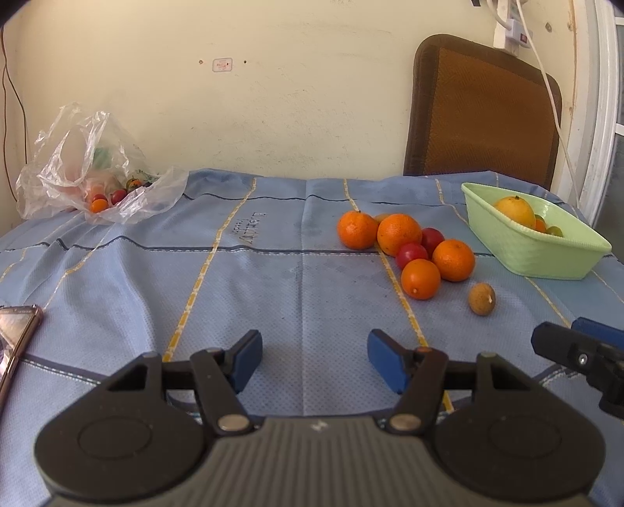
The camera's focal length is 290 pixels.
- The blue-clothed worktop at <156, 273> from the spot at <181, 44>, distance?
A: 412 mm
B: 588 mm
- A
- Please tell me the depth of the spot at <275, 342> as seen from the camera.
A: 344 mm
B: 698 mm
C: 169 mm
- C
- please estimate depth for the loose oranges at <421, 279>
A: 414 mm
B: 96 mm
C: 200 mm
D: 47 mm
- C
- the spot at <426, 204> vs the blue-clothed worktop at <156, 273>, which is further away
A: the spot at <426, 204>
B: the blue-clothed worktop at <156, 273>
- A
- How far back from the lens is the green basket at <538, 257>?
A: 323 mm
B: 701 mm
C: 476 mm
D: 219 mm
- D
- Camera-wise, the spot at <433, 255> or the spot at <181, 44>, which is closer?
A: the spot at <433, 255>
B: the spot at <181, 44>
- A
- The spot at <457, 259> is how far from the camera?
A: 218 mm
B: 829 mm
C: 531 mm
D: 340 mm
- A
